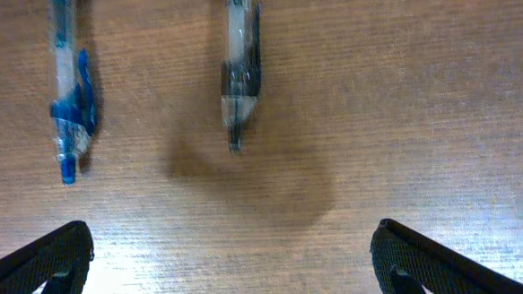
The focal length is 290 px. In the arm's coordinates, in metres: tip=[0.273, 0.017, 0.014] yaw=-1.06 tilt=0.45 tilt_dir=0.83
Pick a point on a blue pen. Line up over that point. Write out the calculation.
Blue pen: pixel (73, 111)
Where the gripper would land: (243, 215)
Error right in the picture ≈ -0.067 m
Error up in the picture ≈ 0.041 m
Picture right, in the arm's axes = (cos(yaw), sin(yaw)) = (cos(-1.06), sin(-1.06)) = (0.489, -0.872)
Picture up, in the arm's axes = (-sin(yaw), cos(yaw)) = (0.872, 0.489)
Move = error right * picture right + error up * picture up = -0.067 * (0.489, -0.872) + 0.041 * (0.872, 0.489) = (0.003, 0.078) m
New position = tip + move = (0.273, 0.017) + (0.003, 0.078) = (0.276, 0.095) m
Distance to move = sqrt(0.003^2 + 0.078^2) = 0.078 m
Lined up before the move (within 0.02 m)? 0.078 >= 0.02, so no
